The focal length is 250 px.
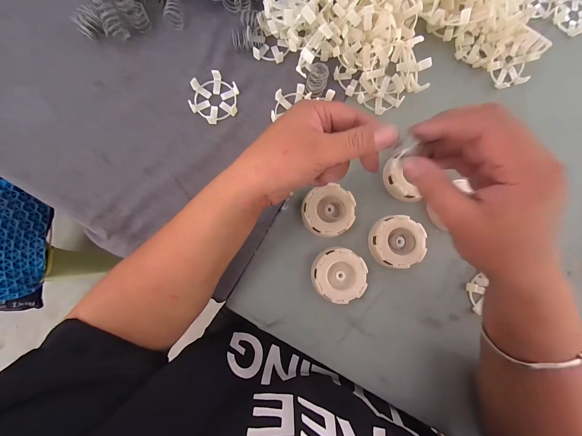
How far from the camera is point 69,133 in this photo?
30.6 cm

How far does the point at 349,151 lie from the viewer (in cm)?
19.3

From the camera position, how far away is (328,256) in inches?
11.29

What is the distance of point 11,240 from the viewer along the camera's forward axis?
50.0 cm

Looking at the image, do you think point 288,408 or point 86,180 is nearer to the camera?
point 288,408

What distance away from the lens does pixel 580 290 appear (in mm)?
309

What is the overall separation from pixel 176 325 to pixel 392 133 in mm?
260

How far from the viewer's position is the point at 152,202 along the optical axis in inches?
11.83

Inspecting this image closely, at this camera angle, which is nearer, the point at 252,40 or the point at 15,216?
the point at 252,40

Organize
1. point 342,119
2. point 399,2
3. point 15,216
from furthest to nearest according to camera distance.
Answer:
point 15,216 → point 399,2 → point 342,119

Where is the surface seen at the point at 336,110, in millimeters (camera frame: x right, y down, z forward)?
(39, -92, 213)

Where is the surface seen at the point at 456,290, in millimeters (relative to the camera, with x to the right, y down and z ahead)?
(202, 88, 306)

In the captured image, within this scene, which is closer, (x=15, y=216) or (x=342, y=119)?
(x=342, y=119)

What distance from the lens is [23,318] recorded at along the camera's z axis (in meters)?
0.90

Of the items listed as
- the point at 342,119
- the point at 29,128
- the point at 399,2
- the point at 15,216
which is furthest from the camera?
the point at 15,216

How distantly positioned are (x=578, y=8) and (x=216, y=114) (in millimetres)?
503

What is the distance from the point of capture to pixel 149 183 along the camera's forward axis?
30.5 cm

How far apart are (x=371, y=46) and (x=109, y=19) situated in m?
0.31

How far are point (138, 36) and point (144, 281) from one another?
0.29 m

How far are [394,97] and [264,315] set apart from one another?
321mm

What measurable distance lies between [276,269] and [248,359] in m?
0.11

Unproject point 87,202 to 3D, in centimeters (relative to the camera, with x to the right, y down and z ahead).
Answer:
(-24.3, -1.9, 30.0)

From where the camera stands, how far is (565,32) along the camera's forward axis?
335 mm
